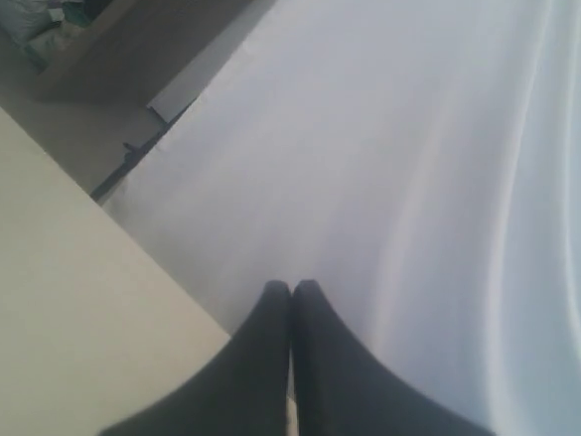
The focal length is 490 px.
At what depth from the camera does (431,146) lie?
100.6 centimetres

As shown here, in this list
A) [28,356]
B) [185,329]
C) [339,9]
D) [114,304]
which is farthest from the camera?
[339,9]

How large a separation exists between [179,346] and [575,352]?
961 mm

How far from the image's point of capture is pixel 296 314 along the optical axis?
9.9cm

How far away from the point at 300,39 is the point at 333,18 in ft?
0.245

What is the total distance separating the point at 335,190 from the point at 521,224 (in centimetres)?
40.6

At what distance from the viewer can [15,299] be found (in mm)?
442

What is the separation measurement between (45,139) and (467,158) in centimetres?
195.3

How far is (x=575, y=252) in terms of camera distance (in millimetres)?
1074

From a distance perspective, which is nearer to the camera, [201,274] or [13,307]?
[13,307]

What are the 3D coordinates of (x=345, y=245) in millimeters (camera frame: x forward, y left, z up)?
(1104, -123, -63)

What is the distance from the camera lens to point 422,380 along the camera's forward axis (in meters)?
1.194

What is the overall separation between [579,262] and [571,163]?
0.225 m

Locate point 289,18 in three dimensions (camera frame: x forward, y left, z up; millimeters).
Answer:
(946, 2, 392)

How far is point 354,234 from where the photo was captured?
1091 mm

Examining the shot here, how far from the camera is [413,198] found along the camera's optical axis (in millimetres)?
1045

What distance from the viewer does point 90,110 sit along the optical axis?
117.81 inches

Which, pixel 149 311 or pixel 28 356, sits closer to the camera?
pixel 28 356

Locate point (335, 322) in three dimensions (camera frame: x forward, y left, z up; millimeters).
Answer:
(98, -9, -21)

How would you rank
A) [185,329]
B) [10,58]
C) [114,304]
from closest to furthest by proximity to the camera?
[114,304], [185,329], [10,58]

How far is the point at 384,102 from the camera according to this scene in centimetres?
98.5

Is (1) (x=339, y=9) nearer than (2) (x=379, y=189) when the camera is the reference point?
Yes

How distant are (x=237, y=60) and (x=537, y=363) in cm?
96.1
